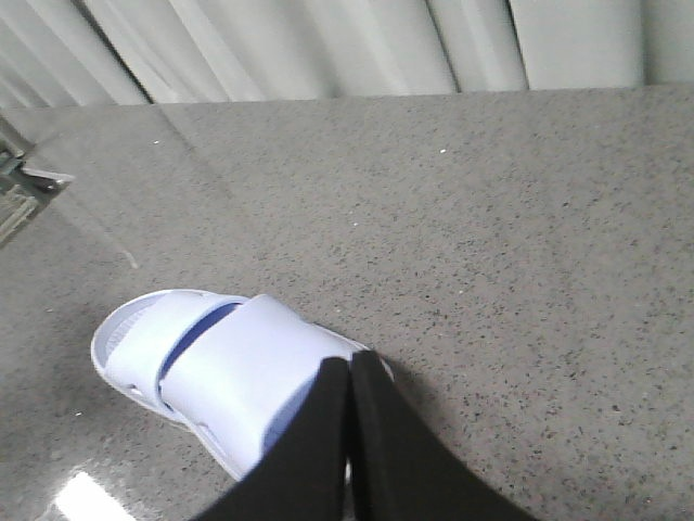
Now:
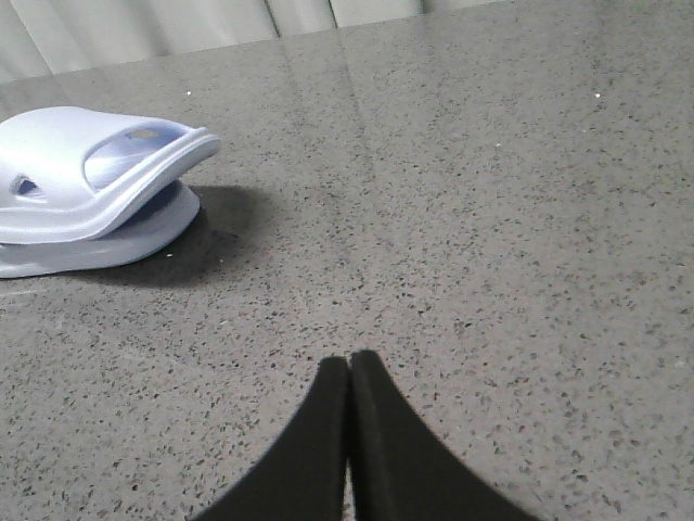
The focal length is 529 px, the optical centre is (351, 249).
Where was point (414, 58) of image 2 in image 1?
[628, 176]
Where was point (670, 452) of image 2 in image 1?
out of view
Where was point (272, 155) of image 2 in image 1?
[442, 315]
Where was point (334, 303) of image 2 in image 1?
out of view
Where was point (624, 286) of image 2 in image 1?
out of view
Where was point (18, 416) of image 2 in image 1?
out of view
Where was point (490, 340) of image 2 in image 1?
out of view
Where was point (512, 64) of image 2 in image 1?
out of view
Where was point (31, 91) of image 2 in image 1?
[213, 123]
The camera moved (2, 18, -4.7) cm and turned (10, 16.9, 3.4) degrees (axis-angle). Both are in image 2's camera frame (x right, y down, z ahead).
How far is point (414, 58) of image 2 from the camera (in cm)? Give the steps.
Match in image 1: (628, 176)
Lens distortion: small
Without the rotation = (628, 176) rotated by (-10, -16.9, -3.4) degrees = (448, 262)
Parallax in y = 262 - 58 = 204 px
Pixels from centre = 262 - 249 = 13 px
Depth = (focal length · move down - pixels from centre · move ahead) / parallax = (529 · 18 - 13 · (-4.7)) / 204 = (9522 - (-61.1)) / 204 = 9583.1 / 204 = 47.0 cm
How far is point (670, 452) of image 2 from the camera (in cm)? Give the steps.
Match in image 1: out of view, so can't triangulate
Depth ≈ 17.3 cm
